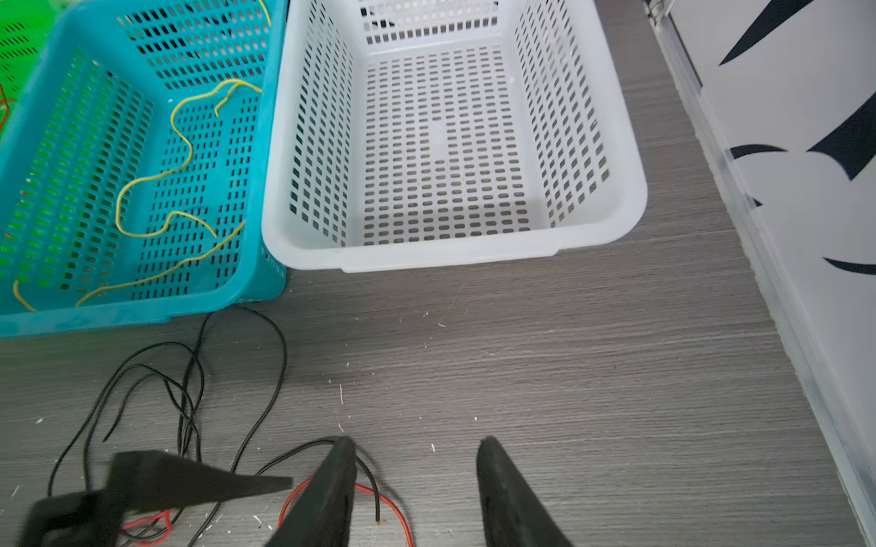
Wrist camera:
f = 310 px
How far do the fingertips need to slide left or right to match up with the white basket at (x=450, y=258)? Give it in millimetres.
Close to 17 millimetres right.

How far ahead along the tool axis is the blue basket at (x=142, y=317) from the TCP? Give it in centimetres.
11.2 centimetres.

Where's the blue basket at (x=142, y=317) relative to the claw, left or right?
Left, judging by the image.

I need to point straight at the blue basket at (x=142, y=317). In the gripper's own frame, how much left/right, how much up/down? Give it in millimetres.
Go 193 millimetres left and 30 millimetres down.

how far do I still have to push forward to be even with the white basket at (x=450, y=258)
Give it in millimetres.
That'd be 119 millimetres.

